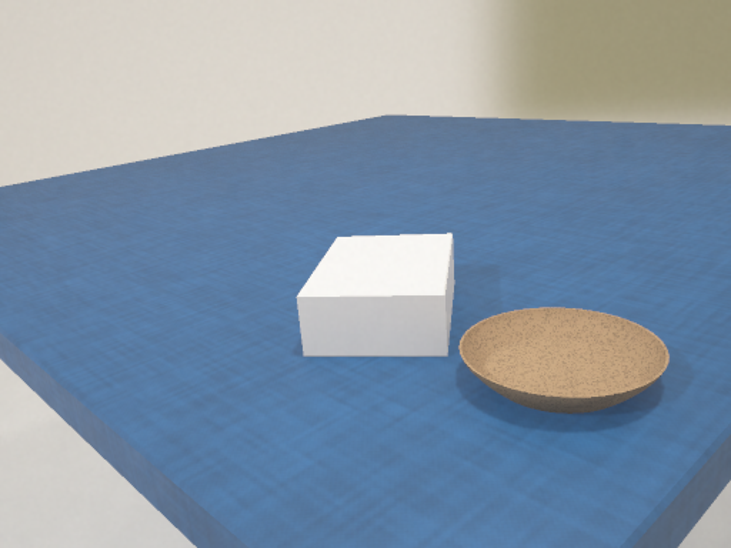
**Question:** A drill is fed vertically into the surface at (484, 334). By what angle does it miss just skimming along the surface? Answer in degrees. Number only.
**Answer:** 38

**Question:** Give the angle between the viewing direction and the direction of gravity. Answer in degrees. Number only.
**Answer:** 71

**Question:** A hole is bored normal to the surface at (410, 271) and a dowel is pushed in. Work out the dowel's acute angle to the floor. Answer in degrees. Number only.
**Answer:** 90

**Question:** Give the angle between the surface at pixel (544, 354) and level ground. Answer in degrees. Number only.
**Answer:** 0

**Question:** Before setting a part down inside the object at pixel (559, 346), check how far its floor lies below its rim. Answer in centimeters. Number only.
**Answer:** 1.2

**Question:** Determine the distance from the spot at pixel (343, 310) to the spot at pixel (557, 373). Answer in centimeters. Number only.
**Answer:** 10.8

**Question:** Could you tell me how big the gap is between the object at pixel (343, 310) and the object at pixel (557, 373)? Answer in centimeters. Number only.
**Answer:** 1.0

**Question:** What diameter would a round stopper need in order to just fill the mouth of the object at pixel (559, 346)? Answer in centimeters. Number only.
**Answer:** 8.9

